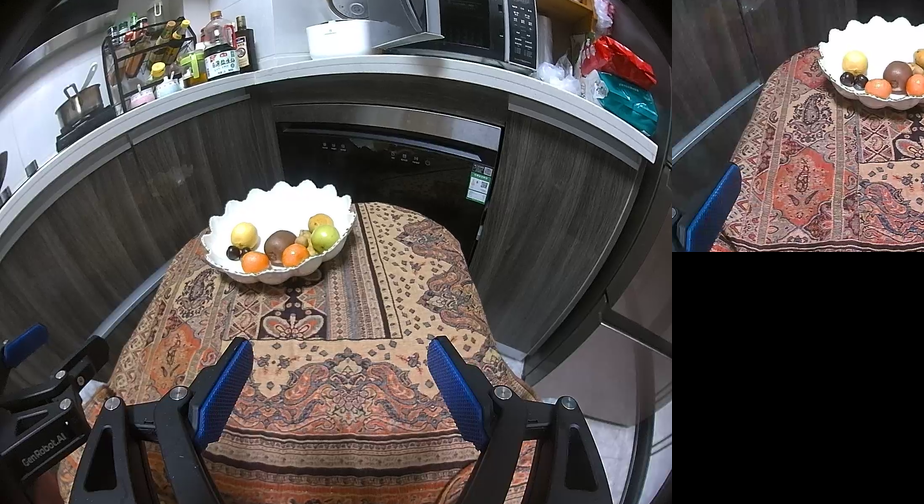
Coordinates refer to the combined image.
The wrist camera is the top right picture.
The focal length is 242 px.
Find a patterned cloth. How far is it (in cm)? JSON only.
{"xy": [875, 168], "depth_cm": 34.8}
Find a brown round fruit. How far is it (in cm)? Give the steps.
Position in the image: (898, 72)
Opposite edges: (892, 91), (901, 61)
Size in the image = √((901 − 892)² + (91 − 61)²) = 31 px
Physical size ≈ 5.9 cm
Depth = focal length × physical size ÷ size in the image = 242 × 5.9 ÷ 31 = 46.1 cm
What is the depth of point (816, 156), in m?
0.370
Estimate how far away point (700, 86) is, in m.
0.475
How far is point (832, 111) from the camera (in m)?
0.443
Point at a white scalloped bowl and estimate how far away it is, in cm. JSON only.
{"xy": [887, 35], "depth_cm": 55.4}
